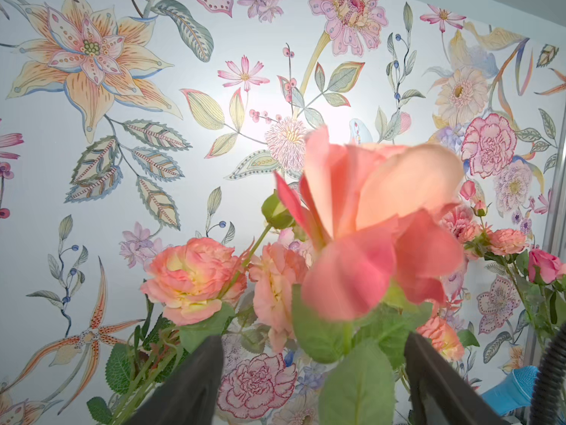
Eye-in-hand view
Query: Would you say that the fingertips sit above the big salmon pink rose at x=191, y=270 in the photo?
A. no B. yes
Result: A. no
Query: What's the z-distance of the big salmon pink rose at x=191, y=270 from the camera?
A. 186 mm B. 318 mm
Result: A. 186 mm
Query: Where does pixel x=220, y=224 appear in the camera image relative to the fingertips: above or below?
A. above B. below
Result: A. above
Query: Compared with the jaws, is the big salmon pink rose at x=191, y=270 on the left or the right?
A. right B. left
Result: B. left
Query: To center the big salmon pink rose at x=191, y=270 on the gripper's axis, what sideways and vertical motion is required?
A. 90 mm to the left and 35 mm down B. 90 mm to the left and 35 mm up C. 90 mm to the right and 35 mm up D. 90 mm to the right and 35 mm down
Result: A. 90 mm to the left and 35 mm down
